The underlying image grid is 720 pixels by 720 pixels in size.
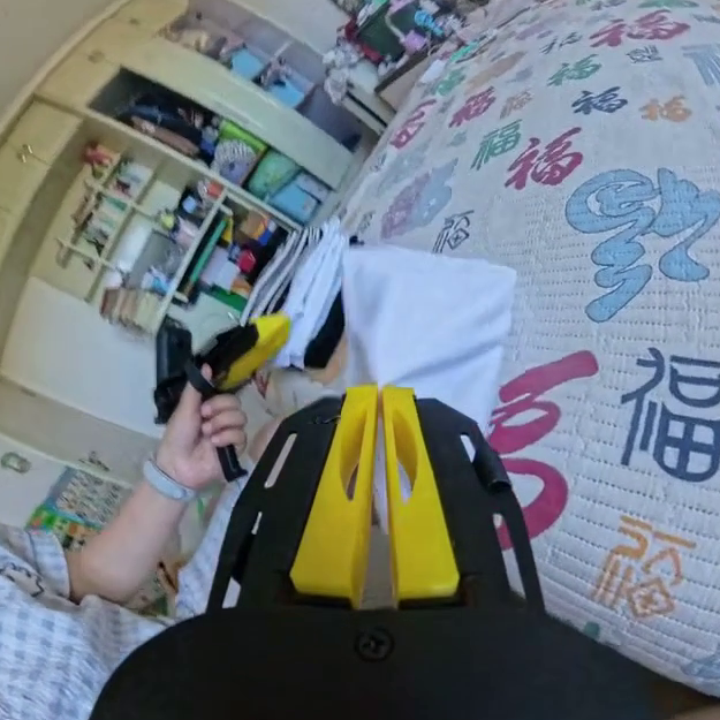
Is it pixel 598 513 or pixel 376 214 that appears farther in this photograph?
pixel 376 214

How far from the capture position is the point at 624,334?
204 mm

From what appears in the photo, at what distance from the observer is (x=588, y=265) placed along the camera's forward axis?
25.1 cm

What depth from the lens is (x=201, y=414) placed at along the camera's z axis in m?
0.328

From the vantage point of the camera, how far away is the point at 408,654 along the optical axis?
0.037 metres

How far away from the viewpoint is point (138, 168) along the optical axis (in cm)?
212.2

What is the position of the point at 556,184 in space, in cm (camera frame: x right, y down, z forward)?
(22.7, -21.4, 31.1)

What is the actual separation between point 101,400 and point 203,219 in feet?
5.660

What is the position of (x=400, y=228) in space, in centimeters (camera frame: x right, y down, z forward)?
(7.3, -24.9, 58.3)

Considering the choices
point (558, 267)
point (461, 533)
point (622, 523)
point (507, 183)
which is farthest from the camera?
point (507, 183)

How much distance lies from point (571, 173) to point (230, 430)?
491 millimetres

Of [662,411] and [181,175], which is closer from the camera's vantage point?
[662,411]

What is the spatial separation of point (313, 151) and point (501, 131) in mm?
2508

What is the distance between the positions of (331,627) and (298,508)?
3.1cm

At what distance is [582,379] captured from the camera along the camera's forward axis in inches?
8.73

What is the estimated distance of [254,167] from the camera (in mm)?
2279

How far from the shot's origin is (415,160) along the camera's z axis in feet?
2.258

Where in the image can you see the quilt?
[700, 214]
